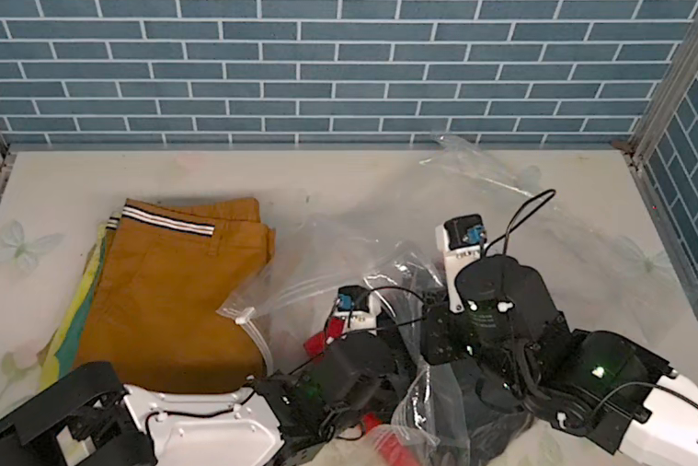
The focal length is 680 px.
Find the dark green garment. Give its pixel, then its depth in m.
(65, 365), 0.874 m
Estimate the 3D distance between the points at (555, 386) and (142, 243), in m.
0.585
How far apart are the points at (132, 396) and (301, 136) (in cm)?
81.0
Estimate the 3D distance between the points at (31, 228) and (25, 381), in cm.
28.0
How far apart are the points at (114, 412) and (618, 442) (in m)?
0.383
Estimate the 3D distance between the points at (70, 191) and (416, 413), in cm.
72.0
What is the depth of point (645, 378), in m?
0.517
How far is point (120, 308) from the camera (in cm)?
89.7
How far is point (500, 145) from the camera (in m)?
1.285
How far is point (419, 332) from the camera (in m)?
0.696
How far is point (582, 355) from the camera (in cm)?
54.6
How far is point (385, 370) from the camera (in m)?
0.673
